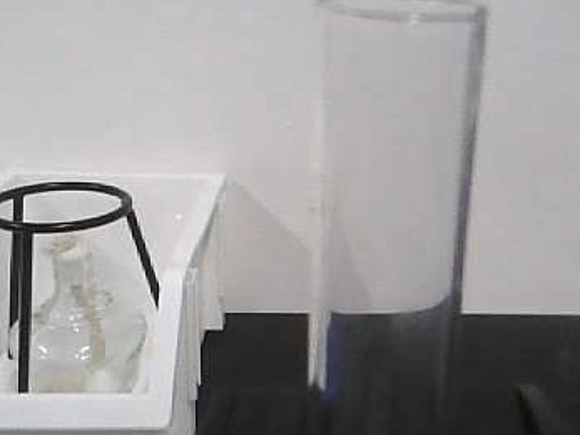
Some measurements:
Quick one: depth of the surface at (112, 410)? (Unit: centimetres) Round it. 41 centimetres
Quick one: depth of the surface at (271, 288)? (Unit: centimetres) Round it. 64 centimetres
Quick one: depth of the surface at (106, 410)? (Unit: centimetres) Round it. 41 centimetres
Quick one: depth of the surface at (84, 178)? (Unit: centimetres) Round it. 61 centimetres
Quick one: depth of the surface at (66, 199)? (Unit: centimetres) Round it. 54 centimetres
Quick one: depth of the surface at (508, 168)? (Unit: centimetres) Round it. 61 centimetres
